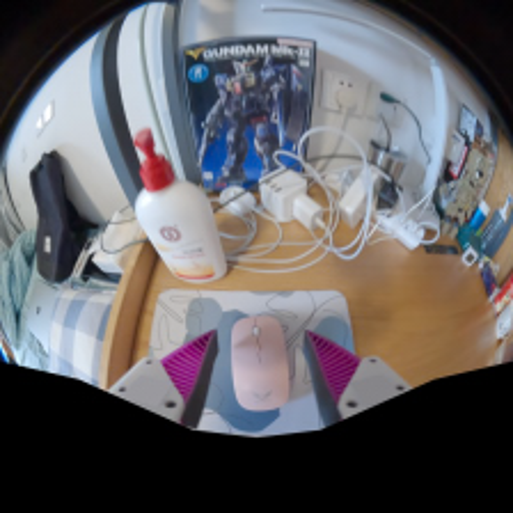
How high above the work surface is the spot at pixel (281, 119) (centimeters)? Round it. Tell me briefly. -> Relative to the work surface, the height of the spot at pixel (281, 119) is 16 cm.
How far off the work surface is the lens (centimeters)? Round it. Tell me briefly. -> The camera is 25 cm above the work surface.
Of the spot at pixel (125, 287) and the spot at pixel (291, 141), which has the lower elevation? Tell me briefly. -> The one that's lower is the spot at pixel (125, 287).
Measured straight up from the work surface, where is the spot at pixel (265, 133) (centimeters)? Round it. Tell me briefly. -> Measured up from the work surface, the spot at pixel (265, 133) is at 13 cm.
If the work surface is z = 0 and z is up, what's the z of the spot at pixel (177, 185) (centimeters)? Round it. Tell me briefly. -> Relative to the work surface, the height of the spot at pixel (177, 185) is 15 cm.
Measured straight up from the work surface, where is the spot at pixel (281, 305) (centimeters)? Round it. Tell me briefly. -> Relative to the work surface, the height of the spot at pixel (281, 305) is 0 cm.
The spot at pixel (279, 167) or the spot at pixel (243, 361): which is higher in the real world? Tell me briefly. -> The one that's higher is the spot at pixel (279, 167).
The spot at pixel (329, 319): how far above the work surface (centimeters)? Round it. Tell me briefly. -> Relative to the work surface, the height of the spot at pixel (329, 319) is 0 cm.
